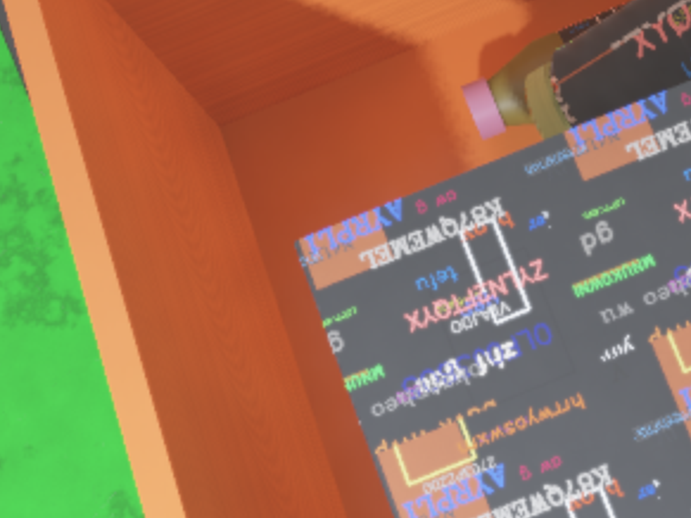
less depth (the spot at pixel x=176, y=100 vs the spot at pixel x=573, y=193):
spot at pixel x=573, y=193
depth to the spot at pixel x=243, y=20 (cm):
67.3
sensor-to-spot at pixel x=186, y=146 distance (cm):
66.3
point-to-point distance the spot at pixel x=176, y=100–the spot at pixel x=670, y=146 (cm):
32.0
